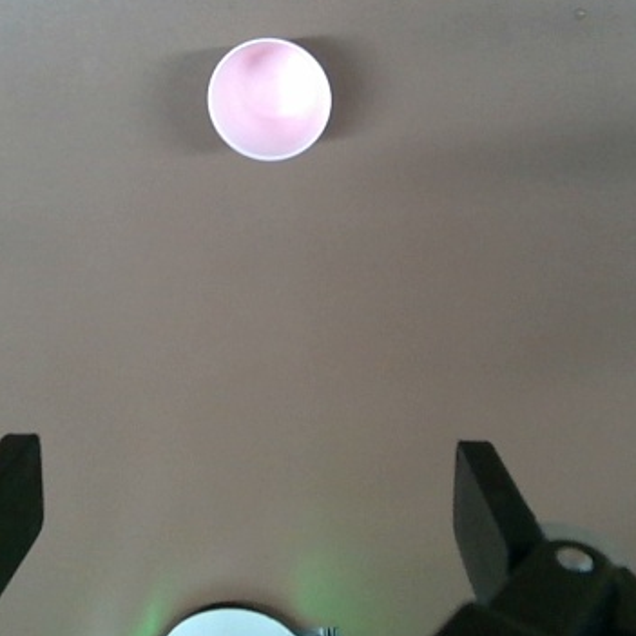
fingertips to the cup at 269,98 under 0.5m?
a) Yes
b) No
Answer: a
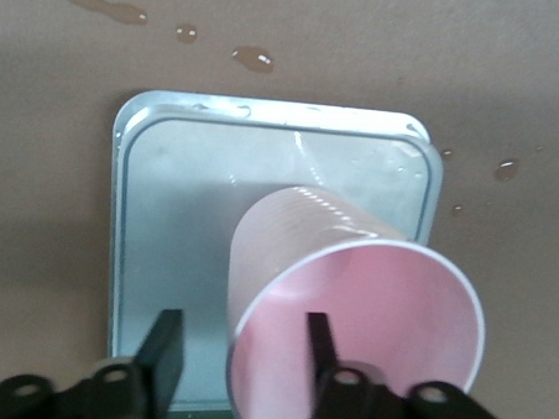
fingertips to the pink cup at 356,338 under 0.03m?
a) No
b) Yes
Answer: a
